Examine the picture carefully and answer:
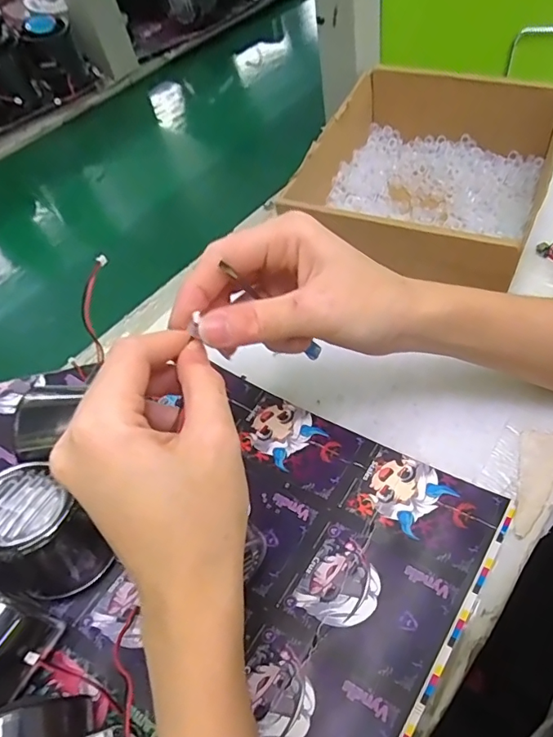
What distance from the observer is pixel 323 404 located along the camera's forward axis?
324 mm

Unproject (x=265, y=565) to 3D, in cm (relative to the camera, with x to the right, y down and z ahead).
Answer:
(-0.6, 11.5, 26.5)

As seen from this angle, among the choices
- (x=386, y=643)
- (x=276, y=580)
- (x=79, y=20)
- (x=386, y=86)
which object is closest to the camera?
(x=386, y=643)

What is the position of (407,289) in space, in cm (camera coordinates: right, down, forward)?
(6.5, -3.6, 23.6)

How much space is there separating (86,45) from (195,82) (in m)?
0.15

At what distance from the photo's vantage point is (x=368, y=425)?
306 millimetres

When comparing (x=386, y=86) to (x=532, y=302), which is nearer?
(x=532, y=302)

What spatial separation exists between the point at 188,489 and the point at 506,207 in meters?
0.37

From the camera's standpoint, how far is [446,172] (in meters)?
0.45

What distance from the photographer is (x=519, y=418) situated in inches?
11.40

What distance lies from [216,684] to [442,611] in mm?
126

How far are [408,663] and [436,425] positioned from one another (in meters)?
0.14

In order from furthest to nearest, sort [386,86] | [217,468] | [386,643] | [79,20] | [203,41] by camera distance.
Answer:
1. [203,41]
2. [79,20]
3. [386,86]
4. [386,643]
5. [217,468]

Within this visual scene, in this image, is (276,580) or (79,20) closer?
(276,580)

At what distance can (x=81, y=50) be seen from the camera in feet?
2.29

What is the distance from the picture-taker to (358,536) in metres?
0.26

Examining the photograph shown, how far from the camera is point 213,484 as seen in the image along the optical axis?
0.594 feet

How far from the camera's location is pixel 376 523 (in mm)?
263

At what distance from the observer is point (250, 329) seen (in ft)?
0.72

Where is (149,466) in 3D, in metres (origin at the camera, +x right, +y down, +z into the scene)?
(-0.044, 0.037, 0.175)

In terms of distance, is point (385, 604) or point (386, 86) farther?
point (386, 86)

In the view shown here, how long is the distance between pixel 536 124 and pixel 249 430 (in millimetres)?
355

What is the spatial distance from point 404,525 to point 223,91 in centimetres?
75.6
